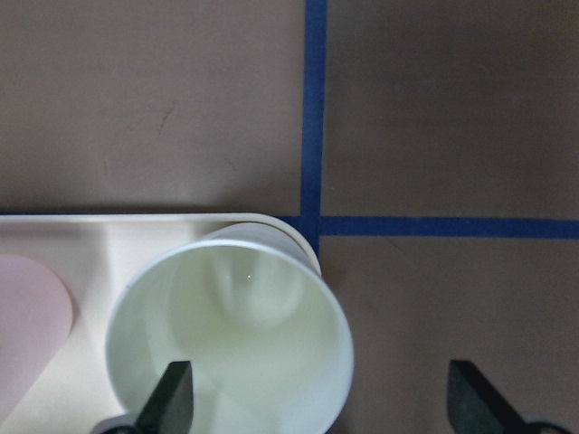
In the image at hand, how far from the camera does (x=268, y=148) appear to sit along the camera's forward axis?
0.201 metres

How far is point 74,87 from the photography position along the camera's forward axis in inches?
7.72

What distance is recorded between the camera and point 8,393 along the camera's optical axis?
154 millimetres

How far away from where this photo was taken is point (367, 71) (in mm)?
195

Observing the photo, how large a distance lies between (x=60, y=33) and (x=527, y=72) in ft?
0.712

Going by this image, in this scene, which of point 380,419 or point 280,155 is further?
point 380,419

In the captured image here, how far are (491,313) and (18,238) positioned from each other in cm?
24.2

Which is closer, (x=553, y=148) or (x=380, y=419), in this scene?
(x=553, y=148)

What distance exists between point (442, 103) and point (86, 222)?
0.181 metres

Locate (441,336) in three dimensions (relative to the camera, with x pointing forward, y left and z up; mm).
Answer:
(220, -78, -62)

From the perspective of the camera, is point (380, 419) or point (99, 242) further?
point (380, 419)

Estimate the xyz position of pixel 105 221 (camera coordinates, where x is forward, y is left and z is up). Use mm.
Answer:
(206, 91, -2)

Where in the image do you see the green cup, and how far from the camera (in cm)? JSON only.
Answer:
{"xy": [227, 334], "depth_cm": 21.2}

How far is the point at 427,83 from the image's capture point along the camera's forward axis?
0.643 ft

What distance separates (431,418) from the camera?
22.9 cm

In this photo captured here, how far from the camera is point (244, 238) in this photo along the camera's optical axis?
15.4 cm

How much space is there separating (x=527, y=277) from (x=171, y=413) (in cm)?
18.3

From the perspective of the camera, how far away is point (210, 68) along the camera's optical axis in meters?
0.195
